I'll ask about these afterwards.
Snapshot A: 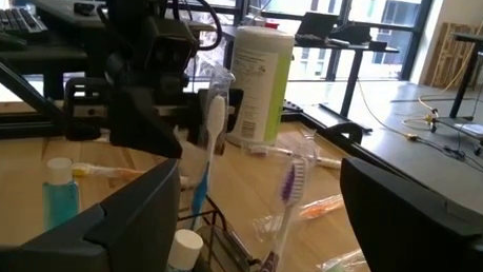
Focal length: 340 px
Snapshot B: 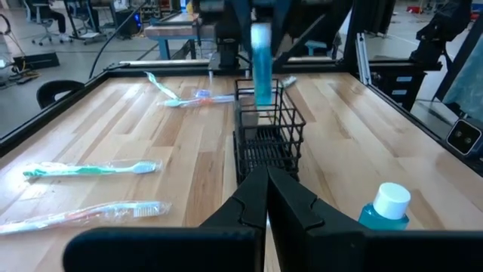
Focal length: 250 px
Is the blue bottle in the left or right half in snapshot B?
right
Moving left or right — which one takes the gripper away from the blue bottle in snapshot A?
right
